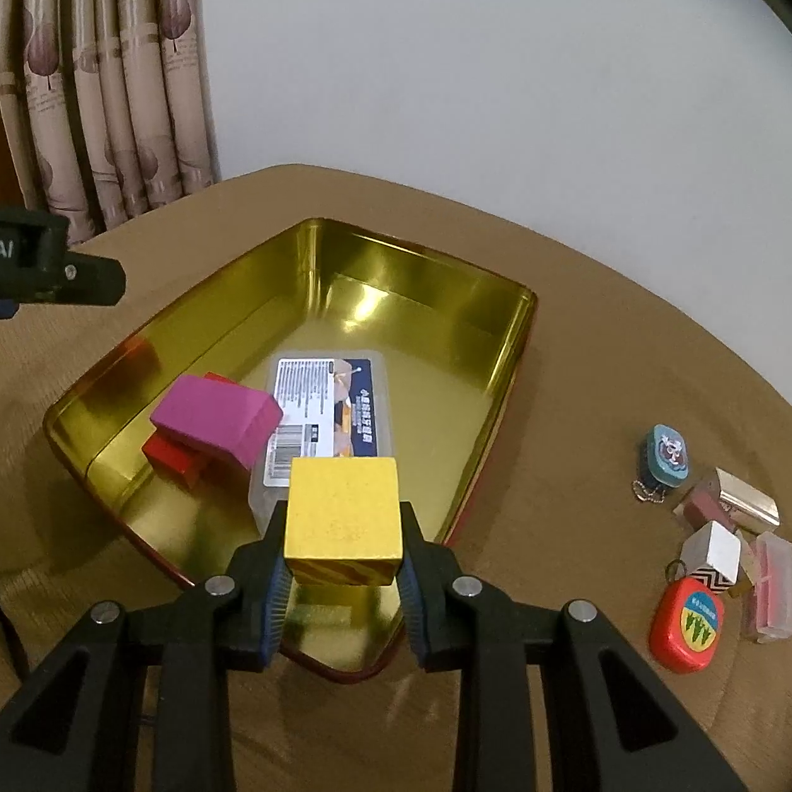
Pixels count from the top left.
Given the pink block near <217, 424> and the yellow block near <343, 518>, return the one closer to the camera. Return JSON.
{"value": "yellow block"}

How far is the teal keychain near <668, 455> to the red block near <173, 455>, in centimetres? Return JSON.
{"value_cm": 26.7}

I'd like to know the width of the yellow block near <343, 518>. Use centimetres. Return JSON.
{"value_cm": 2.9}

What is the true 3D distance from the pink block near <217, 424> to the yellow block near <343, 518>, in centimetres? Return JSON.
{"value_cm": 8.0}

